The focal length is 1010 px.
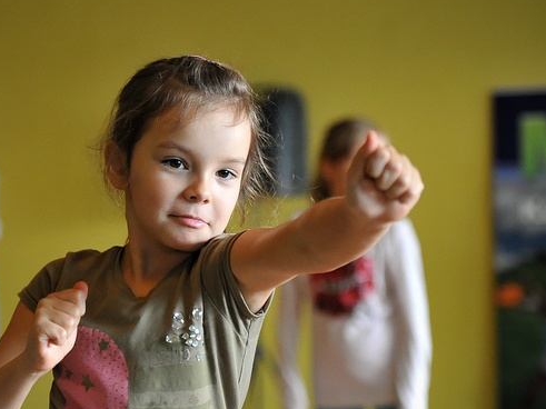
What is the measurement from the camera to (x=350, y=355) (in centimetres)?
244

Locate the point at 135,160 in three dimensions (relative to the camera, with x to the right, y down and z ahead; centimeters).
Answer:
(-15, -5, 111)

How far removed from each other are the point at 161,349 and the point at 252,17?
335 centimetres

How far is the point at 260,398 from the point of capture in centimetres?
416

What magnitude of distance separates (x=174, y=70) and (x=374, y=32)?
3.17 metres

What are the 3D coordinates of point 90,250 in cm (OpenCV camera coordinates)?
(-22, 6, 122)

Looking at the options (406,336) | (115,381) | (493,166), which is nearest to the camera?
(115,381)

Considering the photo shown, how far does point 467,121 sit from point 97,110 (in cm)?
156

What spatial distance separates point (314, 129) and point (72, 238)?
1.11m

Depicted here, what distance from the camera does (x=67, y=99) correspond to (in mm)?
4338

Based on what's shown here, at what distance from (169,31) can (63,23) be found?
48 cm

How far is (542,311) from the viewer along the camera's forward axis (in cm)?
400

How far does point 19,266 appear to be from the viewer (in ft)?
14.3

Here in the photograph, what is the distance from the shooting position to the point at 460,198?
13.4 ft

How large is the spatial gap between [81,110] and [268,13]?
0.91 m

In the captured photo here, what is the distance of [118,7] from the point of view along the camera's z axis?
171 inches

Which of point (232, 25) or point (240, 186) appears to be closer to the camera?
point (240, 186)

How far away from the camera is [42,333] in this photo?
97 centimetres

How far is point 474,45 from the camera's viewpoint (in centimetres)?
412

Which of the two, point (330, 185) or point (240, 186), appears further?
point (330, 185)

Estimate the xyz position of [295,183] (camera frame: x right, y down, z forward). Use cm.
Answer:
(9, -8, 415)

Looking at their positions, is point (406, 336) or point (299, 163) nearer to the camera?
point (406, 336)

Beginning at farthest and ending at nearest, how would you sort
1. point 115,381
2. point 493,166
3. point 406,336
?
point 493,166 > point 406,336 > point 115,381
